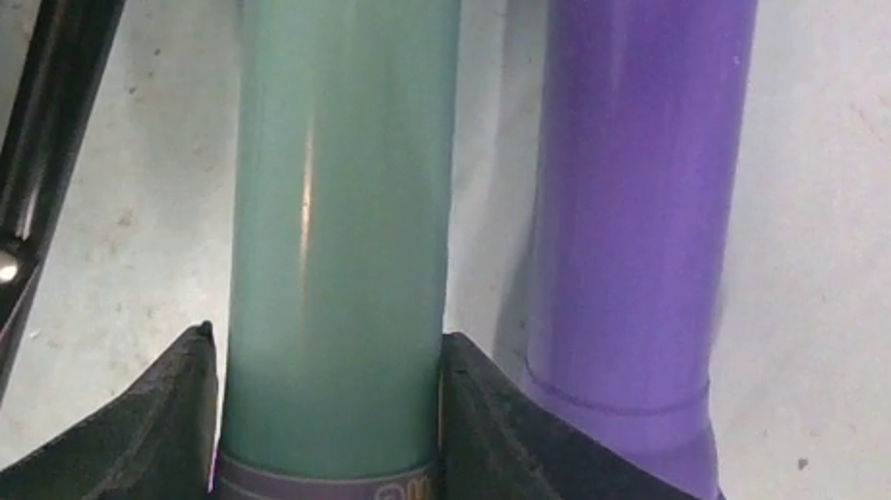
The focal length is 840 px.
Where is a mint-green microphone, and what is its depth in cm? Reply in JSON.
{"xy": [343, 141], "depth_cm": 11.8}
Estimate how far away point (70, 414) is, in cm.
21.3
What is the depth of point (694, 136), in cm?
13.7
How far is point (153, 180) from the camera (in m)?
0.18
